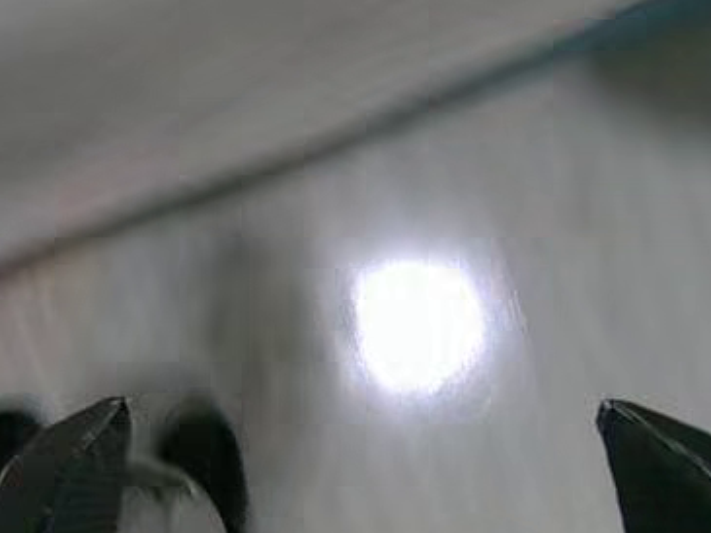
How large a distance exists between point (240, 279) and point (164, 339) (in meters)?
0.073

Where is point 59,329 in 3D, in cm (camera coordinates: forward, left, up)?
(57.5, 22.2, -4.7)

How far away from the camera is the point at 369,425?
1.921ft

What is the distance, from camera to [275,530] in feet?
1.888

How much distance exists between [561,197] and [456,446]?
0.199 metres

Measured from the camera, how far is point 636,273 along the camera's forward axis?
58.6cm

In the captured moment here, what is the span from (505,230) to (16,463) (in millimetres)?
526

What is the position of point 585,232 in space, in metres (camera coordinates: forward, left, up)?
(0.591, -0.167, 0.024)

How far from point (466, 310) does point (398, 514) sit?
161mm

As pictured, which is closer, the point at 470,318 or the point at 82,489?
the point at 82,489

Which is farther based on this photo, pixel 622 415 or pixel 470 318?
pixel 470 318

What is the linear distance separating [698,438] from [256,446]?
51.2 centimetres

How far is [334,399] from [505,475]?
0.139 meters

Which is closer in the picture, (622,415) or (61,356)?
(622,415)

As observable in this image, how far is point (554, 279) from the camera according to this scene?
1.932ft

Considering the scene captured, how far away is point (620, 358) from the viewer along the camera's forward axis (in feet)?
1.906

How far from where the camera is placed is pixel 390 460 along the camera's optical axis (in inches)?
23.00

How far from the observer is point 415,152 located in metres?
0.594

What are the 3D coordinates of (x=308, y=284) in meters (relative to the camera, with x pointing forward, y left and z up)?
(0.591, 0.036, -0.014)

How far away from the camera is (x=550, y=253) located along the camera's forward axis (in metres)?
0.590

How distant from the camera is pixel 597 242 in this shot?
23.22 inches
